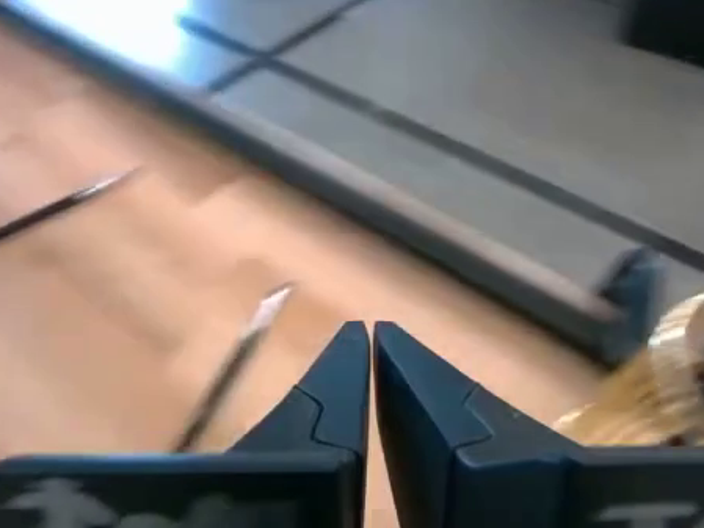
Out of the spot at pixel (599, 13) and the spot at pixel (493, 303), which one is the farther away?
Answer: spot at pixel (599, 13)
Out of the spot at pixel (648, 30) and the spot at pixel (121, 442), which one is the farther away?
Answer: spot at pixel (648, 30)
Out of the spot at pixel (533, 133) and the spot at pixel (585, 11), which one is the farther away?
Answer: spot at pixel (585, 11)
Between the spot at pixel (493, 303) and the spot at pixel (442, 484), what's the distance? Measure in meters. Digits only.
Answer: 0.24
Give me the depth of the spot at pixel (442, 484). Measure in meters. Digits only.
Answer: 0.07
